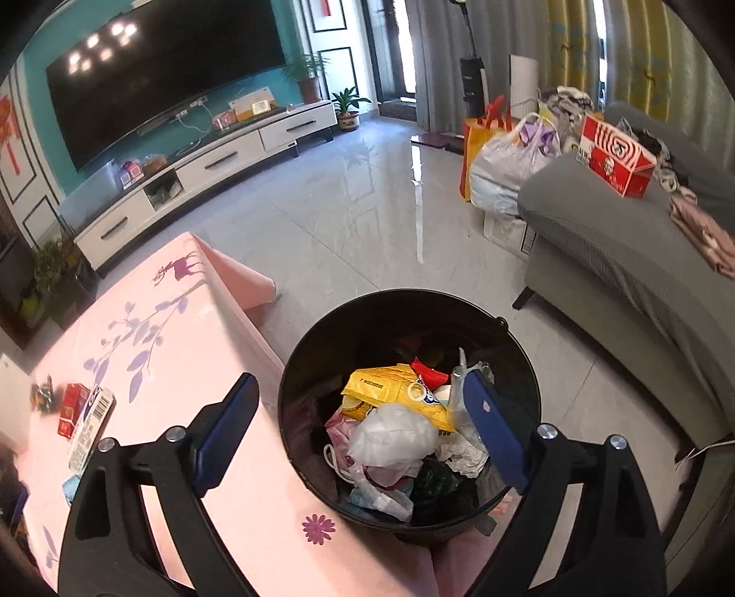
Operator: Tell me the distance from the viewpoint to the black bin @ [322, 349].
Robot: Around 28 cm.
Operator: Tell me the distance from the viewpoint to point [258, 523].
Robot: Around 16 cm.
Operator: How far are the black bin @ [322, 349] and point [258, 523] from each other?
Robot: Around 18 cm.
